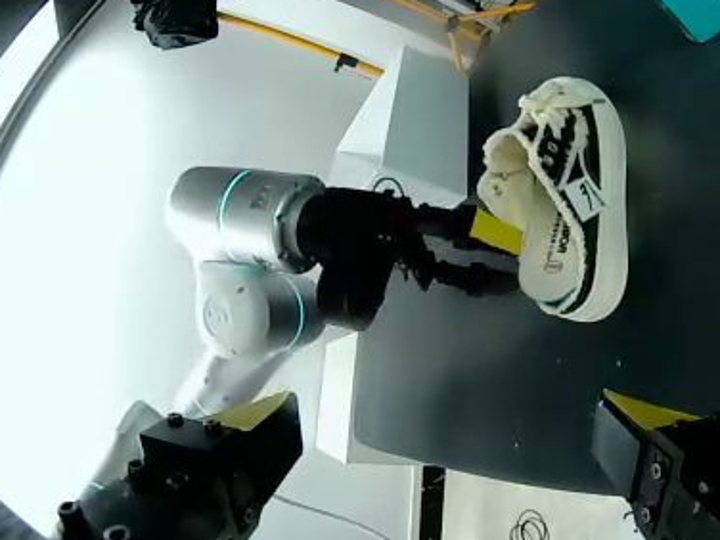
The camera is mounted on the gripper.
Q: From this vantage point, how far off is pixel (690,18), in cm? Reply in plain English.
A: The distance between the lens and pixel (690,18) is 20.2 cm.
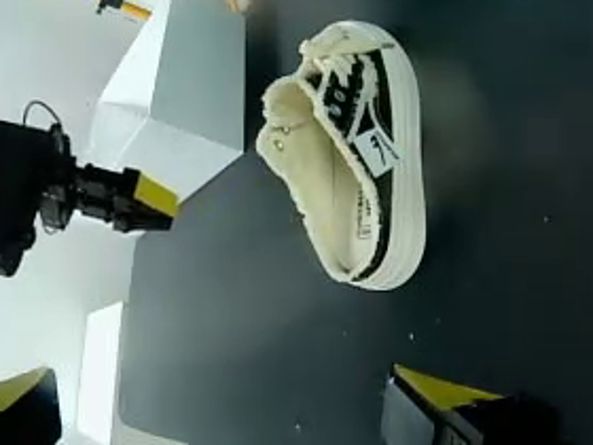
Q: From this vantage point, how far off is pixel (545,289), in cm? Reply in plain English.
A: The distance between the lens and pixel (545,289) is 24.9 cm.
